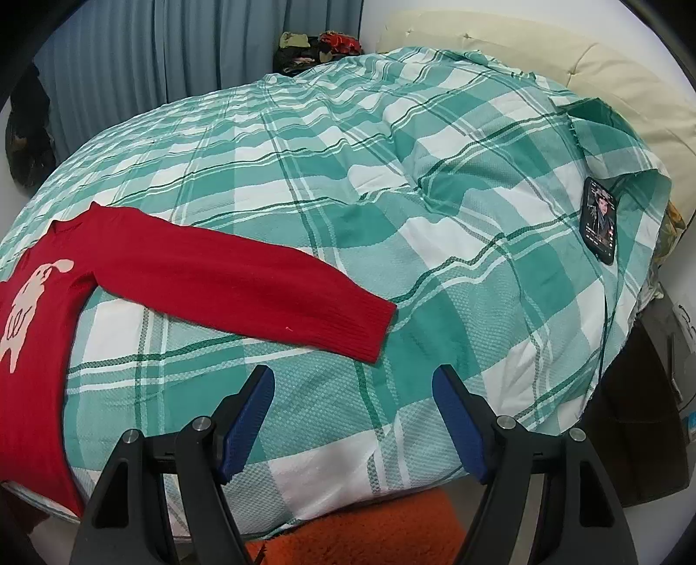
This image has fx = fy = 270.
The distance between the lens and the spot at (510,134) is 0.31m.
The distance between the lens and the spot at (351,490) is 0.14m.
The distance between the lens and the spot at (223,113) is 0.64m.
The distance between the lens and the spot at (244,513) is 0.13m.
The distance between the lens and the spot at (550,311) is 0.20m.
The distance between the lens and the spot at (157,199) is 0.32m.
